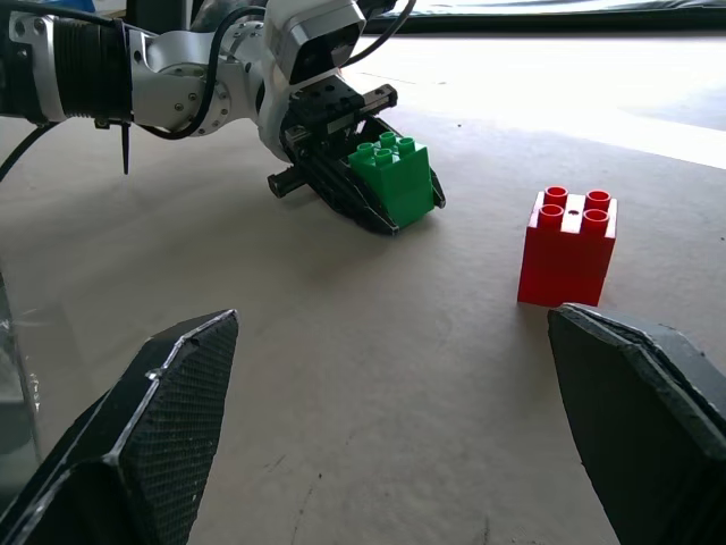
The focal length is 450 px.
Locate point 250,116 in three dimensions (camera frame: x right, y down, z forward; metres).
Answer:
(-0.074, -0.109, 0.313)

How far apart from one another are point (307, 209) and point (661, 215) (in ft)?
0.622

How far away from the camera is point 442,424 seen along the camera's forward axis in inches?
5.78

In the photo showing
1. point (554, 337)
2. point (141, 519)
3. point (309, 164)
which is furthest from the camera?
point (309, 164)

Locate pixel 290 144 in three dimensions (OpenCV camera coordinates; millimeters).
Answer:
(-39, -75, 264)

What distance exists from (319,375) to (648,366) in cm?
11.9

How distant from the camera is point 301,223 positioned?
0.871 feet

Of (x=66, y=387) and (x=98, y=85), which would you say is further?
(x=98, y=85)

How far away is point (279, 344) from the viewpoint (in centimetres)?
18.4

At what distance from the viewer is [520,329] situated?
0.576ft

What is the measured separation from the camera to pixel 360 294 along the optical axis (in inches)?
8.05

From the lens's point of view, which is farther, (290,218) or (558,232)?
(290,218)

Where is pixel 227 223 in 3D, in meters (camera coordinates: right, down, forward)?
(-0.079, -0.030, 0.273)

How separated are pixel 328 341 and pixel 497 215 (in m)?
0.123

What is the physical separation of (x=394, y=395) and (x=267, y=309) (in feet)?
0.245

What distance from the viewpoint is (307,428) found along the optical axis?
150mm

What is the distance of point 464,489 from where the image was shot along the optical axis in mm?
129

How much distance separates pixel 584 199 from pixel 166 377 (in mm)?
166

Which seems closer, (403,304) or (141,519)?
(141,519)

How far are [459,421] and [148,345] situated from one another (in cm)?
10.6

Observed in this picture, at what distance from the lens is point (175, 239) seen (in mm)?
263

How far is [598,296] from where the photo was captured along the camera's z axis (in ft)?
0.565

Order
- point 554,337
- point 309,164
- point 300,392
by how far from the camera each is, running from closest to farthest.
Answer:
point 554,337 → point 300,392 → point 309,164
